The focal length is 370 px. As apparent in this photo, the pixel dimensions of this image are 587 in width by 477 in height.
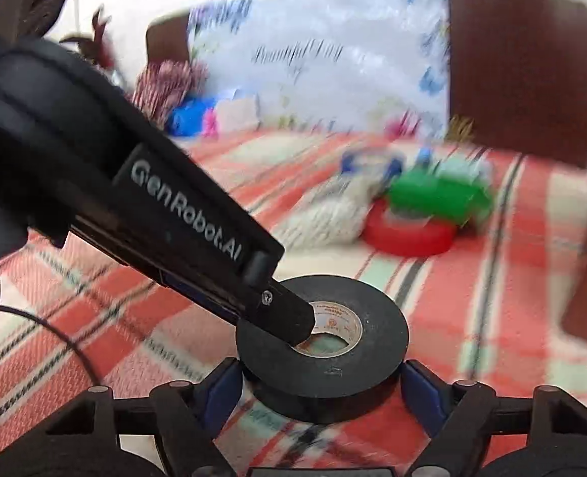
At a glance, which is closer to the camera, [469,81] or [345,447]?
[345,447]

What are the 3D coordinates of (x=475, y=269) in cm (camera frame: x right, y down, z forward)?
(11.8, 1.9, 22.3)

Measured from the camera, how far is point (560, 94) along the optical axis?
13.56 inches

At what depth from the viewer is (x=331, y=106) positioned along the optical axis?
0.539m

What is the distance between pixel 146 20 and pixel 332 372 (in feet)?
2.829

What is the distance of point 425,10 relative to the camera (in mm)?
398

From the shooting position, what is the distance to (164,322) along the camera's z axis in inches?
8.43

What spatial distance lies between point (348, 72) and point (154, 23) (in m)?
0.465

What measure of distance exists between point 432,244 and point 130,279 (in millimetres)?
218

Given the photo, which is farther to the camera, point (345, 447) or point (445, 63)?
point (445, 63)

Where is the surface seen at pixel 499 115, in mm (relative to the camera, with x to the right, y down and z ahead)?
(257, -163, 406)

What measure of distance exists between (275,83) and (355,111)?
0.145 metres

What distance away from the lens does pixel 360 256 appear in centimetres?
24.9

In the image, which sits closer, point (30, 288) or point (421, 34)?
point (30, 288)

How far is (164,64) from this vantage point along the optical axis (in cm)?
58.1

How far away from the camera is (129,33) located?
2.425 feet

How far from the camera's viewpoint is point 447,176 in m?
0.260

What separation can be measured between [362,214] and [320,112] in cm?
34.9

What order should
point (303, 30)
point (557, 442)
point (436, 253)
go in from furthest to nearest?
point (303, 30) → point (436, 253) → point (557, 442)

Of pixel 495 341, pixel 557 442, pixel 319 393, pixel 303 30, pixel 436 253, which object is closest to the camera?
pixel 557 442

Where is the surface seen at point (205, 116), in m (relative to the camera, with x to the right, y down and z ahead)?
(-0.142, -0.197, 0.568)

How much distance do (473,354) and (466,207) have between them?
10.5cm

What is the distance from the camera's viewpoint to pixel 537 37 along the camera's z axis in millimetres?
331
